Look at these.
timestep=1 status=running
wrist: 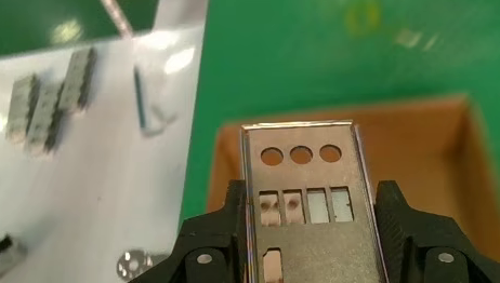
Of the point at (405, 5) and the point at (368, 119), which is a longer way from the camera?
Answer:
The point at (405, 5)
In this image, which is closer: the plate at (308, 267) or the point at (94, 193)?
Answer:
The plate at (308, 267)
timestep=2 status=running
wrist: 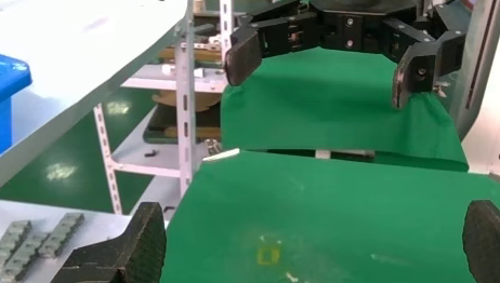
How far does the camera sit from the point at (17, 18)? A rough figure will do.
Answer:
64 cm
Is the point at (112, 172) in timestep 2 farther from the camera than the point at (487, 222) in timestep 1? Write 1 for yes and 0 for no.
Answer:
1
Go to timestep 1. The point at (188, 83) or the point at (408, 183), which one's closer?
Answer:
The point at (408, 183)
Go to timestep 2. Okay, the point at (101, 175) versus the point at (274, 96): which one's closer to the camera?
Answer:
The point at (274, 96)
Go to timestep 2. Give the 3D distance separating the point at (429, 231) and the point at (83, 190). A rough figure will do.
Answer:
182 cm
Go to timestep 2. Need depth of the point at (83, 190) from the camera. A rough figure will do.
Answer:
220 cm
